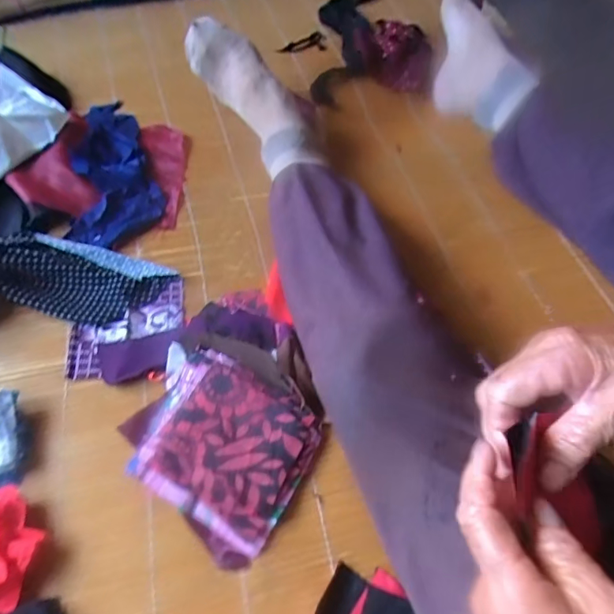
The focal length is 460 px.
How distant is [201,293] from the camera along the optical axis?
46.0 cm

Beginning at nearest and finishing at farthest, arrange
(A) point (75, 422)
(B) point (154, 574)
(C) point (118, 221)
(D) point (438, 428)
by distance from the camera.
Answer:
(D) point (438, 428), (B) point (154, 574), (A) point (75, 422), (C) point (118, 221)

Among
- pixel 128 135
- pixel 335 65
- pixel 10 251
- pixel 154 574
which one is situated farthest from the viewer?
pixel 335 65

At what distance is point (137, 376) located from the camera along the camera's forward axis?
1.320 feet

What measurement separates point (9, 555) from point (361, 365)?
0.879ft

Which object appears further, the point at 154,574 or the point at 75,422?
the point at 75,422

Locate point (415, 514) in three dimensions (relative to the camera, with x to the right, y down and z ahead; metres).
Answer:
(0.065, 0.124, 0.276)

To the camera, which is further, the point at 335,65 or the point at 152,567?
the point at 335,65

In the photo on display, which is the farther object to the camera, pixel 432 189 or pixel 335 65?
pixel 335 65

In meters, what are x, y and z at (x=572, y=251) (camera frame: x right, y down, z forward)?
(0.284, -0.060, 0.494)

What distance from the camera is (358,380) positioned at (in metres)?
0.282

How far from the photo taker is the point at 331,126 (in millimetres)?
630

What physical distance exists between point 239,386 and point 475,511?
217 millimetres

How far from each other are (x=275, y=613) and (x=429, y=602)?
112mm

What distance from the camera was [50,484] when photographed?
35.3 centimetres

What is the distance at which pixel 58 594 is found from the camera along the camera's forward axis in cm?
31.6

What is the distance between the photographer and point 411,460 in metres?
0.273

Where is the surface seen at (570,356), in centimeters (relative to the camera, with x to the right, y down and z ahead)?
(13.1, 2.4, 22.8)

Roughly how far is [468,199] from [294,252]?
244 millimetres

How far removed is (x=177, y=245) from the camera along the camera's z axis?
49.1cm

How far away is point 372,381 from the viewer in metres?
0.281

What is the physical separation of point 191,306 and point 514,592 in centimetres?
35.3

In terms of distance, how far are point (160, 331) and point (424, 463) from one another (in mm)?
270
